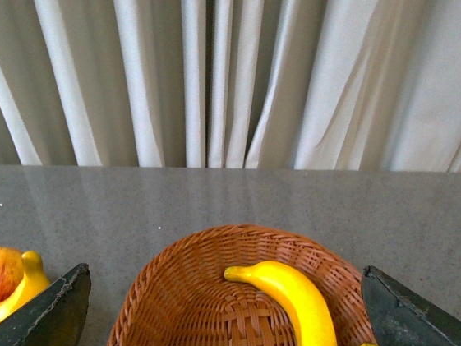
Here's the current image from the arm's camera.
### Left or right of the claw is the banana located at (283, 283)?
right

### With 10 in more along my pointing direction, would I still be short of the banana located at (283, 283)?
no

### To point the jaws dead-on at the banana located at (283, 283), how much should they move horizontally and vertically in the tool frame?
right by 3.1 in, down by 6.8 in

